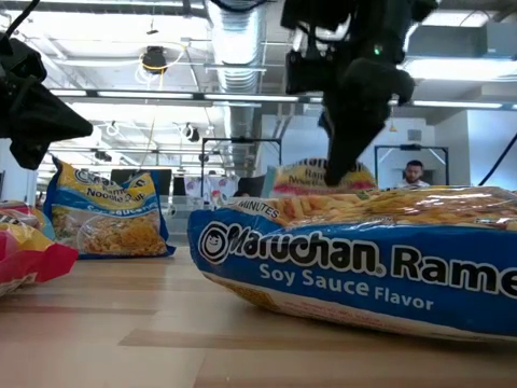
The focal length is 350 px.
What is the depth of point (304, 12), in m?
0.366
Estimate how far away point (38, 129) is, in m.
0.393
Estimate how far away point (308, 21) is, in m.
0.376
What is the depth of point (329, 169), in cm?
36.7
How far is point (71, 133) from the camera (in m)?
0.409
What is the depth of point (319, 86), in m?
0.391
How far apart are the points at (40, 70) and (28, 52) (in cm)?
3.7
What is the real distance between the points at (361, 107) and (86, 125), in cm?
30.7
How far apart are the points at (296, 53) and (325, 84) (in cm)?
6.1
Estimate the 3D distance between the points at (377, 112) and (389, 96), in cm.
2.7
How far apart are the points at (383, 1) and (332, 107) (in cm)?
11.9
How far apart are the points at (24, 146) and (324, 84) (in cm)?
38.7
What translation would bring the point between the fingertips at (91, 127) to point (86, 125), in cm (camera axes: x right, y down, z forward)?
-0.2, -0.1, -0.6
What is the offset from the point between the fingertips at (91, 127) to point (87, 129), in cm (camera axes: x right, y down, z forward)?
-0.1, 0.4, -0.6
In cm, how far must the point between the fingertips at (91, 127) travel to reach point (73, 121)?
2.0
